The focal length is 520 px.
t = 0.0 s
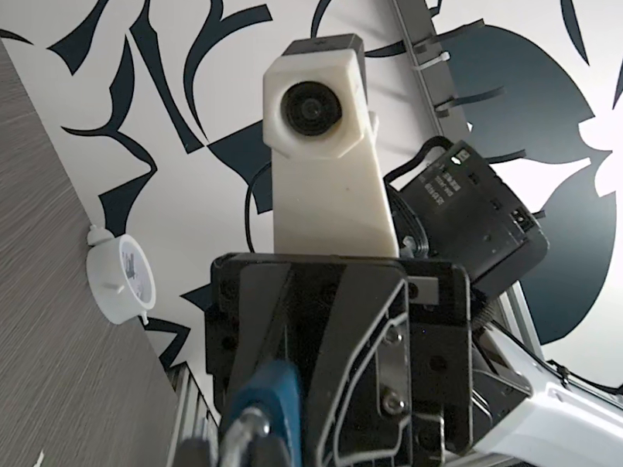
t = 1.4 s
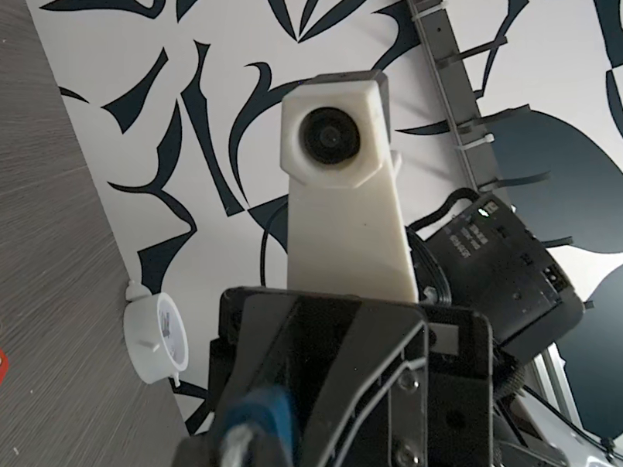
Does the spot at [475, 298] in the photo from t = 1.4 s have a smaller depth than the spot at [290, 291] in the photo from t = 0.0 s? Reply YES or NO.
NO.
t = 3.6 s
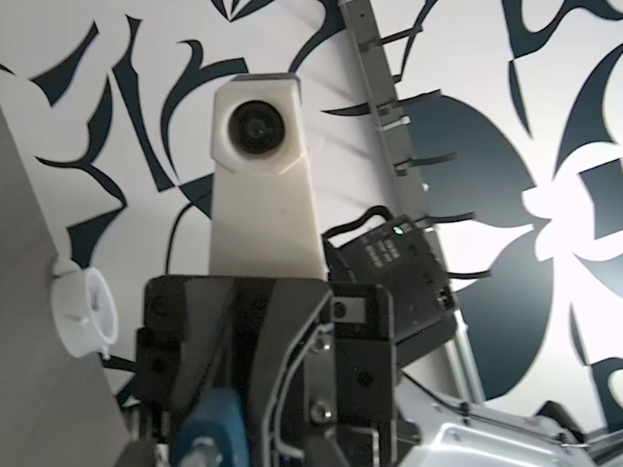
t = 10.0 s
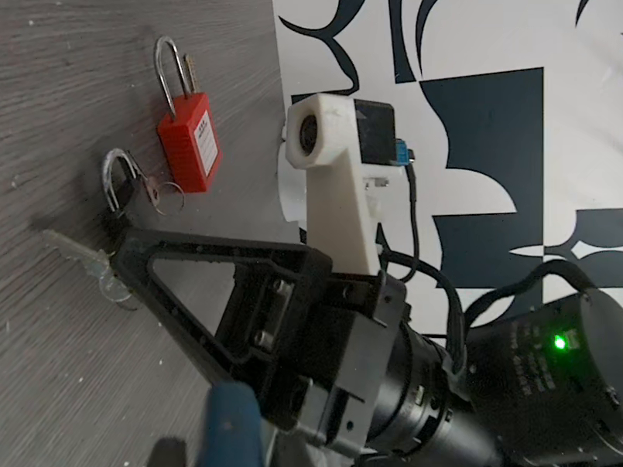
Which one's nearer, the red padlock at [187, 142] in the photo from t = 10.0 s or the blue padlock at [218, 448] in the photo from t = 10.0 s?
The blue padlock.
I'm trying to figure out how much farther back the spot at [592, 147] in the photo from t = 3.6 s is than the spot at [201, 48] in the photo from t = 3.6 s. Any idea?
Approx. 128 mm.
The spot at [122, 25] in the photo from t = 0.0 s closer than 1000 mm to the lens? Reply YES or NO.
YES.
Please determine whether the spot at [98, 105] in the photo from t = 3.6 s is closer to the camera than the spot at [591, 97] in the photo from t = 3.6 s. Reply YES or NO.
YES.
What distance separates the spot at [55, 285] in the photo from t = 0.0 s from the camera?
Approx. 465 mm.
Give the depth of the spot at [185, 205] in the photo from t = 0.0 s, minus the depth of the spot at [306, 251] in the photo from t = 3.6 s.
452 mm.
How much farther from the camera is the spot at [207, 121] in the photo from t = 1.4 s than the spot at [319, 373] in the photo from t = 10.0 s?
444 mm.
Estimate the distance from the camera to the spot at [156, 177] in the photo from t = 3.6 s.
Approx. 657 mm.
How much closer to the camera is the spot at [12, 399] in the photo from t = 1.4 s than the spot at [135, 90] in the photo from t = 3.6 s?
286 mm.
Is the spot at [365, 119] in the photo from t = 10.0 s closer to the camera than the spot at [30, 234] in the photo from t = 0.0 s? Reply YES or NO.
YES.
